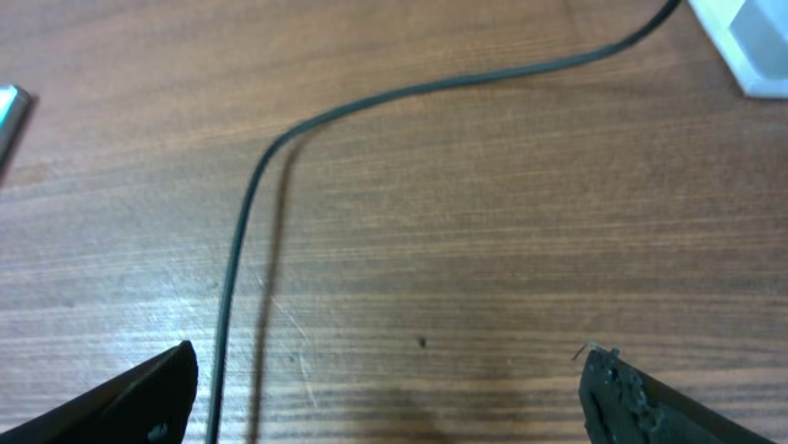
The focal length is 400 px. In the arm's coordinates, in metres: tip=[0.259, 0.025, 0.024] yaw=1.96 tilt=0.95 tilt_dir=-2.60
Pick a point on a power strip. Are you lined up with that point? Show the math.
Power strip: pixel (745, 24)
Where the gripper would land, going straight down: (414, 388)
Error right in the picture ≈ 0.132 m
Error up in the picture ≈ 0.124 m
Picture right, in the arm's axes = (cos(yaw), sin(yaw)) = (cos(1.96), sin(1.96)) = (-0.379, 0.925)
Picture up, in the arm's axes = (-sin(yaw), cos(yaw)) = (-0.925, -0.379)
Move = error right × picture right + error up × picture up = 0.132 × (-0.379, 0.925) + 0.124 × (-0.925, -0.379) = (-0.165, 0.075) m
New position = tip + move = (0.259, 0.025) + (-0.165, 0.075) = (0.094, 0.100) m
Distance to move = √((-0.165)² + 0.075²) = 0.181 m
Lined up (within 0.02 m)? 0.181 ≥ 0.02, so no
